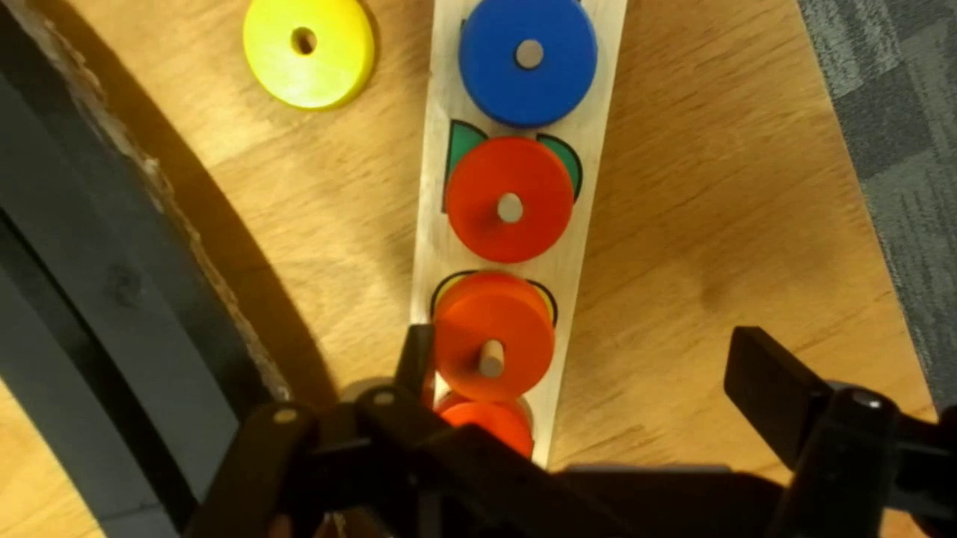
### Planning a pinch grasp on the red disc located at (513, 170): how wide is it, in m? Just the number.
0.037

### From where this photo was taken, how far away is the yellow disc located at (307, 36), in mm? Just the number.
164

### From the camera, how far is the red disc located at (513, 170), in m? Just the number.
0.156

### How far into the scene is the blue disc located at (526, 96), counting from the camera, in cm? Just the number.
15.1

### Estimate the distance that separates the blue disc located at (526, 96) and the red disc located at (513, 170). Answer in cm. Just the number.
2.1

